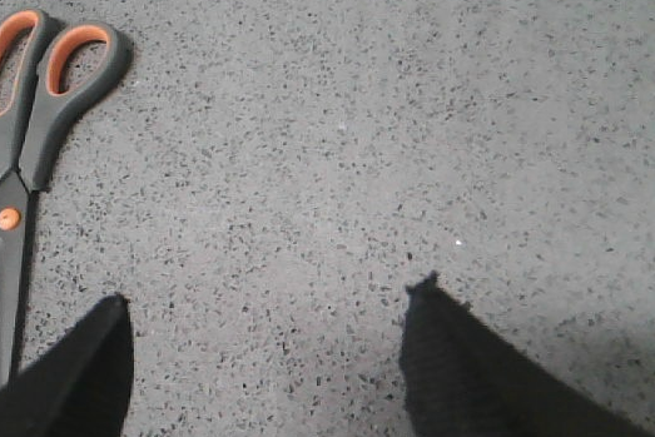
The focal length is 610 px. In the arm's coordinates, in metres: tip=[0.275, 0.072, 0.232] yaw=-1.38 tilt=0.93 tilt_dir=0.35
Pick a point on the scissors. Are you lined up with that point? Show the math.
Scissors: pixel (23, 149)
Where the gripper would land if it went straight down: (344, 429)
Offset right in the picture ≈ -0.136 m
Offset up in the picture ≈ 0.127 m
Picture right, in the arm's axes = (cos(yaw), sin(yaw)) = (cos(-1.38), sin(-1.38)) = (0.190, -0.982)
Picture up, in the arm's axes = (-sin(yaw), cos(yaw)) = (0.982, 0.190)
Move = offset right × picture right + offset up × picture up = -0.136 × (0.190, -0.982) + 0.127 × (0.982, 0.190) = (0.099, 0.158) m
Goal = tip + move = (0.275, 0.072) + (0.099, 0.158) = (0.374, 0.230) m
Length of the move = √(0.099² + 0.158²) = 0.186 m
Lined up (within 0.02 m)? 0.186 ≥ 0.02, so no
